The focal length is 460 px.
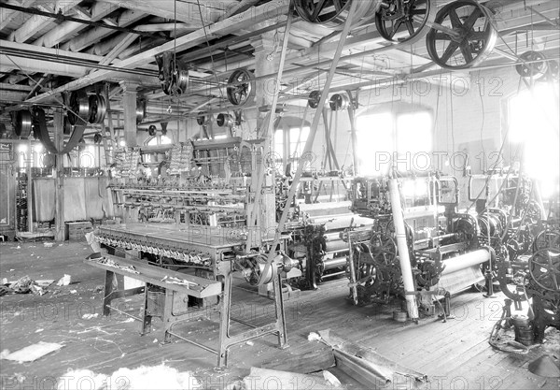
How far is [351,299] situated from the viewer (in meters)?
5.61

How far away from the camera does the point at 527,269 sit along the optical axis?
14.1ft

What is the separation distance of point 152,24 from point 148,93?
4.21 metres

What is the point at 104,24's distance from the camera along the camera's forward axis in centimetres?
607

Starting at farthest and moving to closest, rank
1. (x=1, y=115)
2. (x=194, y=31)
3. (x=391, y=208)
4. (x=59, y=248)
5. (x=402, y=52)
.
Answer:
(x=1, y=115) → (x=59, y=248) → (x=402, y=52) → (x=194, y=31) → (x=391, y=208)

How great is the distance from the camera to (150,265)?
4.59m

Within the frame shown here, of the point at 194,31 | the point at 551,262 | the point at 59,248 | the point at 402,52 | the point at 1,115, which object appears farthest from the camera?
the point at 1,115

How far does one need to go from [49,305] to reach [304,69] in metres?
4.53

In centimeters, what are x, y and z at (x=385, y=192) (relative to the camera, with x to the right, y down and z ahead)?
(124, -3, 549)

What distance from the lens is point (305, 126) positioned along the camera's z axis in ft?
48.6

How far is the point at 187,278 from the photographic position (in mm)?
3838

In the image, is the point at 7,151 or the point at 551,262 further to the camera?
the point at 7,151

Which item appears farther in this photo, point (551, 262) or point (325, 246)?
point (325, 246)

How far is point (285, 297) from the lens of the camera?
234 inches

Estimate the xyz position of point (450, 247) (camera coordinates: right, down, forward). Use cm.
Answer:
(216, 66, 589)

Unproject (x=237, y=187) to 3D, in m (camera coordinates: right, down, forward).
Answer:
(-0.36, -0.06, 3.89)

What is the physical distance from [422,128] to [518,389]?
903cm

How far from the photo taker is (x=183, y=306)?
14.6 ft

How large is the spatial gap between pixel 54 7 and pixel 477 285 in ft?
21.1

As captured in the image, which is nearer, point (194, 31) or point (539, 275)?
point (539, 275)

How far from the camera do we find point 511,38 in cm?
787

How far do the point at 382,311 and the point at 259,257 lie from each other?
2144 millimetres

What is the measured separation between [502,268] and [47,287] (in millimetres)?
5788
